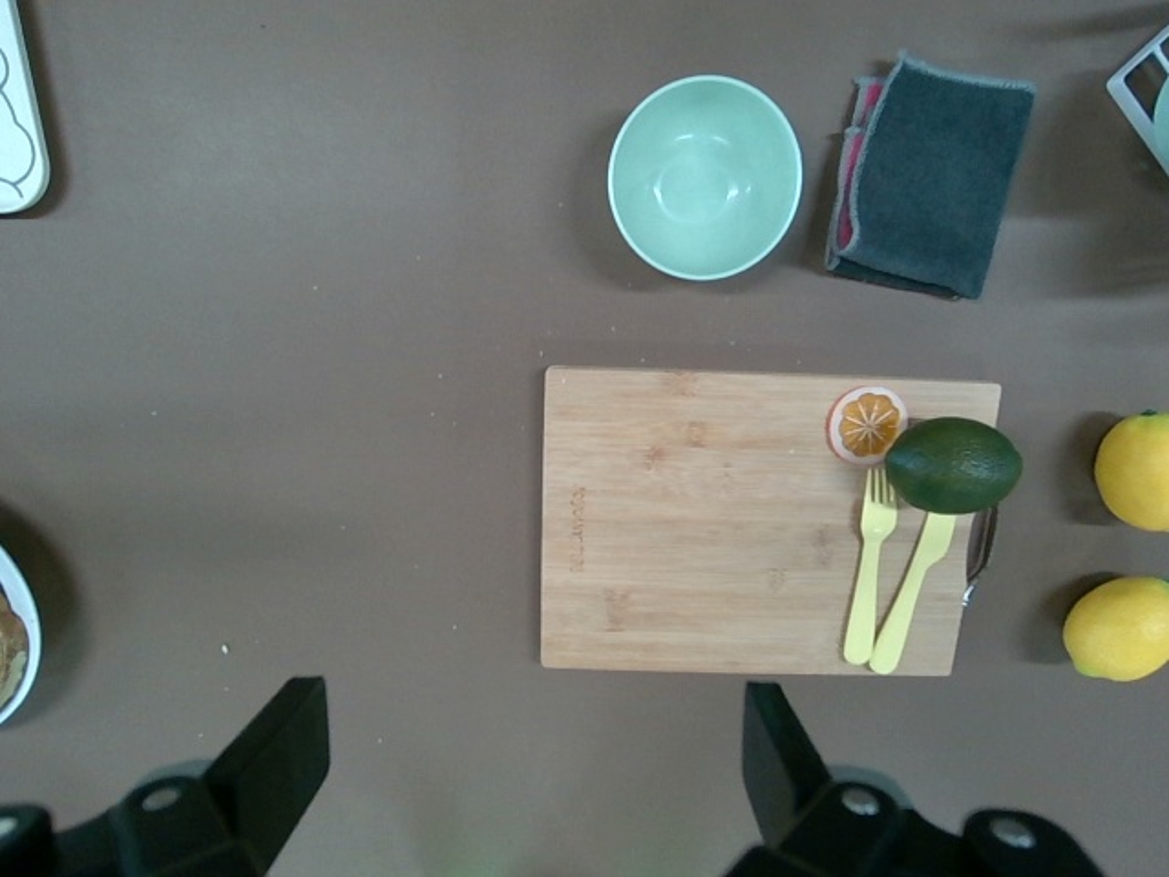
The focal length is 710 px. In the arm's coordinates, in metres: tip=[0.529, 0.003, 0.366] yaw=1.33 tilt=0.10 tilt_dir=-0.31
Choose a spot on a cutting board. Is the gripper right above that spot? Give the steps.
Cutting board: at (700, 547)
Where the gripper would land: (572, 418)
Gap right in the picture ≈ 0.096 m
Gap up in the picture ≈ -0.100 m
Picture right, in the arm's axes = (cos(yaw), sin(yaw)) = (cos(1.33), sin(1.33)) = (0.238, 0.971)
Picture up, in the arm's axes = (-sin(yaw), cos(yaw)) = (-0.971, 0.238)
Move = gap right × picture right + gap up × picture up = 0.096 × (0.238, 0.971) + (-0.100) × (-0.971, 0.238) = (0.120, 0.069) m
Goal = tip + move = (0.529, 0.003) + (0.120, 0.069) = (0.649, 0.072) m
Distance to move = √(0.120² + 0.069²) = 0.138 m
Lined up (within 0.02 m)? 0.138 ≥ 0.02, so no
